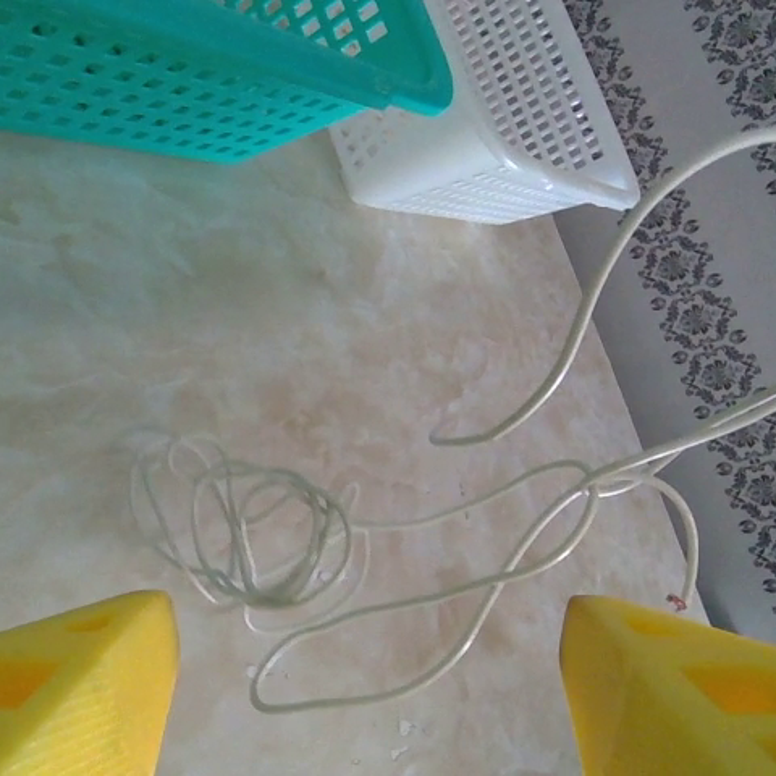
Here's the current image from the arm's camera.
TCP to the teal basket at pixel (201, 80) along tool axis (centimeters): 16.3
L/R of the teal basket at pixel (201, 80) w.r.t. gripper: left
